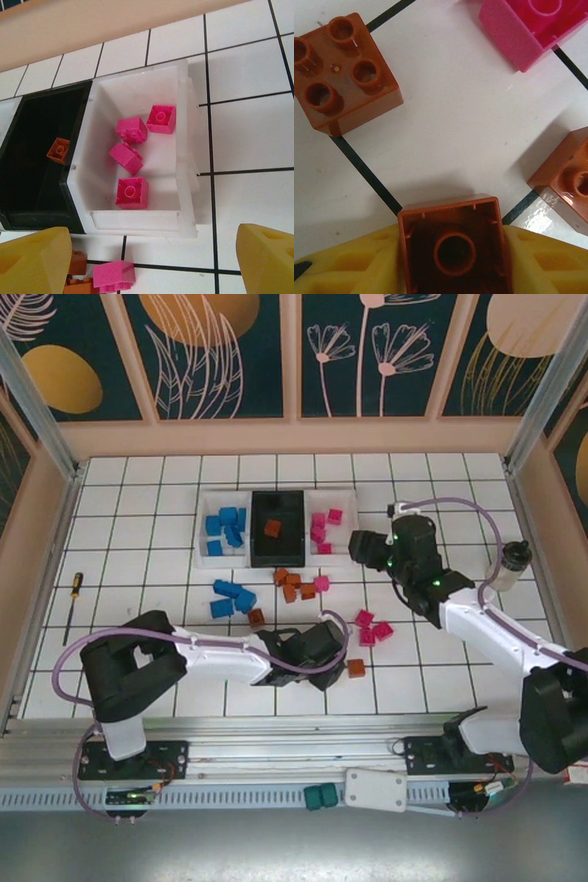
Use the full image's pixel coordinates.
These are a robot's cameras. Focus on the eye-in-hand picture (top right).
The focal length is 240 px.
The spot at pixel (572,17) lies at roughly 90 millimeters from the camera.
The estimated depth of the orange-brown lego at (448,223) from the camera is 89 millimeters.
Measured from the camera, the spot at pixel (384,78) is 83 millimeters away.
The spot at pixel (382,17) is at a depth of 106 millimeters.
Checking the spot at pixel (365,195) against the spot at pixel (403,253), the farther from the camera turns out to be the spot at pixel (365,195).
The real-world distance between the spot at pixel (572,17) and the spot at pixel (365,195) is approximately 106 millimeters.
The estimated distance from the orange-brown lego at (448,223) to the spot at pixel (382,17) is 90 millimeters.
